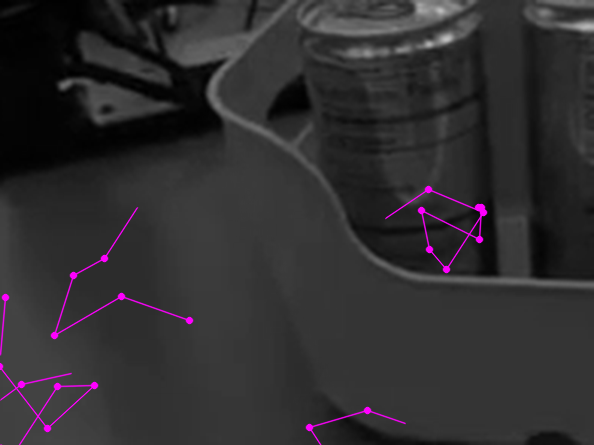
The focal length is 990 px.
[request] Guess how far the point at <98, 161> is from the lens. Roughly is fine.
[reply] 58 centimetres
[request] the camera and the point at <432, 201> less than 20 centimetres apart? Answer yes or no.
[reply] no
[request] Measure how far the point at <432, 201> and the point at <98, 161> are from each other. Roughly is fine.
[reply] 32 centimetres
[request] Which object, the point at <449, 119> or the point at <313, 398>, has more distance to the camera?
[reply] the point at <313, 398>
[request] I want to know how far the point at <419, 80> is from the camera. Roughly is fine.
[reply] 28 centimetres
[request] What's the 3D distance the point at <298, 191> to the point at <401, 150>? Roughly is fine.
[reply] 3 centimetres
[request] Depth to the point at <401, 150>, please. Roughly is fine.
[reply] 29 centimetres
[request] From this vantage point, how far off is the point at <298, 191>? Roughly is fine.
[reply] 28 centimetres
